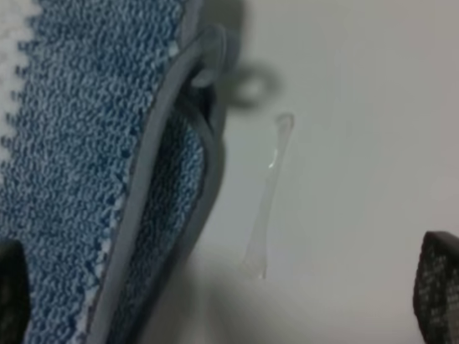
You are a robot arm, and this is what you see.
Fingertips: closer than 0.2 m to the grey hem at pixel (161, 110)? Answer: Yes.
